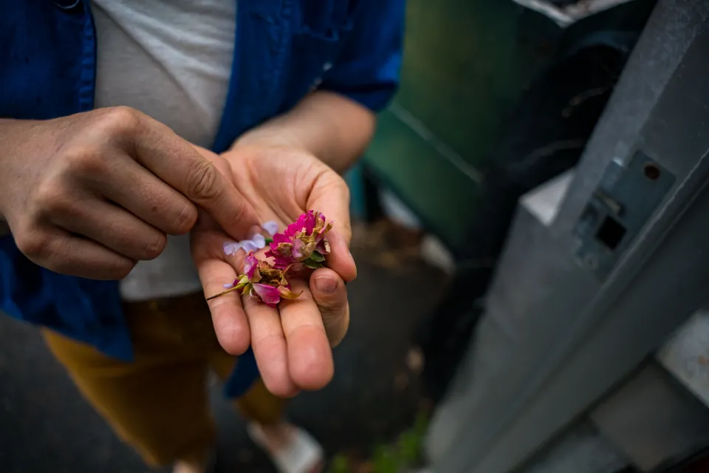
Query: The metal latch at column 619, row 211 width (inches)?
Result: It's about 2.2 in across.
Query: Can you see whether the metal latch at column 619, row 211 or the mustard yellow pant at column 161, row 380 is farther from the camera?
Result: The mustard yellow pant is the more distant one.
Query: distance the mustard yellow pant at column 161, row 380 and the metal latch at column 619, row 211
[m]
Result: Looks like 0.623 m.
